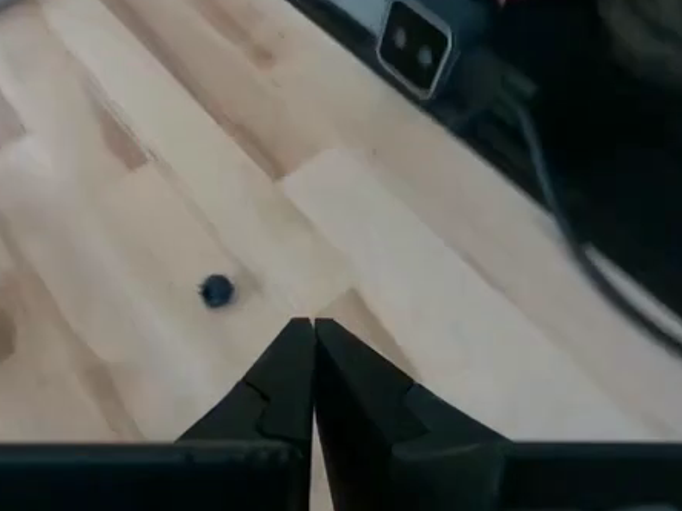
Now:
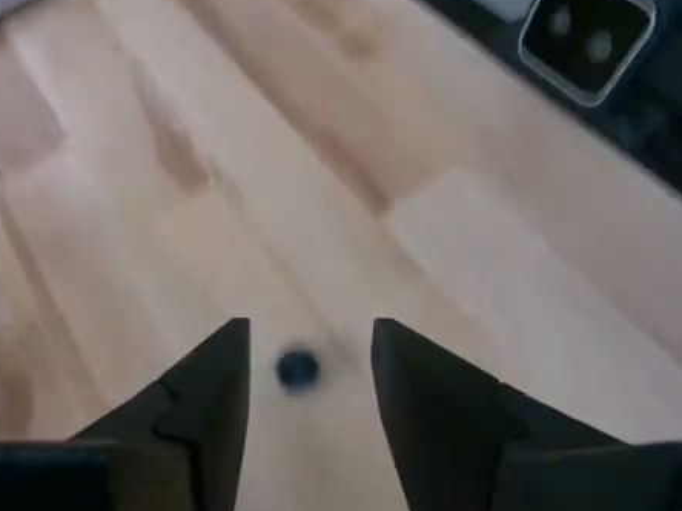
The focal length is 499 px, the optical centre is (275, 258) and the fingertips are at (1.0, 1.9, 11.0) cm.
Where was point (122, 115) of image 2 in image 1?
[73, 111]
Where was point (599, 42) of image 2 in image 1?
[424, 53]
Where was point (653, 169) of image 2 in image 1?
[472, 145]
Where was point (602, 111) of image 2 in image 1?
[434, 103]
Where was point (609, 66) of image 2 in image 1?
[432, 71]
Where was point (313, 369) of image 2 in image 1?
[228, 292]
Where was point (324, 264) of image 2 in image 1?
[238, 220]
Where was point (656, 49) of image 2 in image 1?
[460, 59]
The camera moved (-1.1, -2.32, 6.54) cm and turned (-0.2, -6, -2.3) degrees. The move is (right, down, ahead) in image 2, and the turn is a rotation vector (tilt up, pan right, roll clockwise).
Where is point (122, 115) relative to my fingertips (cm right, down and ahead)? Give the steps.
In image 1: (73, 111)
Lens distortion: small
Corrected for the turn = (73, 111) rotated by (0.2, 6, 2.3) degrees = (137, 108)
Disparity in x = 137 − 122 = 15 px
Pixels from centre = 137 − 275 = -138 px
Depth = (focal length × move right − pixels from centre × move ahead) / disparity = (499 × (-1.1) − (-138) × 6.54) / 15 = (-548.9 − (-902.52)) / 15 = 353.62 / 15 = 23.6 cm
Right of the camera = (x − centre x) × depth / focal length = (122 − 275) × 23.6 / 499 = -7.2 cm
Down from the camera = (y − centre y) × depth / focal length = (115 − 258) × 23.6 / 499 = -6.8 cm
From the fingertips = (right, down, depth) − fingertips = (-7.2, -6.8, 23.6) − (1.0, 1.9, 11.0) = (-8.2, -8.7, 12.6) cm
If I closed now, would that point be between the fingertips? no
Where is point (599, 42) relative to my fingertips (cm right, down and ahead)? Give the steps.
In image 1: (424, 53)
Lens distortion: small
Corrected for the turn = (424, 53) rotated by (0.2, 6, 2.3) degrees = (492, 50)
Disparity in x = 492 − 599 = -107 px
Pixels from centre = 492 − 275 = 217 px
Depth = (focal length × move right − pixels from centre × move ahead) / disparity = (499 × (-1.1) − 217 × 6.54) / (-107) = (-548.9 − 1419.18) / (-107) = -1968.08 / (-107) = 18.4 cm
Right of the camera ≈ 12.1 cm
Down from the camera ≈ -8.1 cm
From the fingertips = (right, down, depth) − fingertips = (12.1, -8.1, 18.4) − (1.0, 1.9, 11.0) = (11.1, -10.0, 7.4) cm
If I closed now, would that point be between the fingertips? no
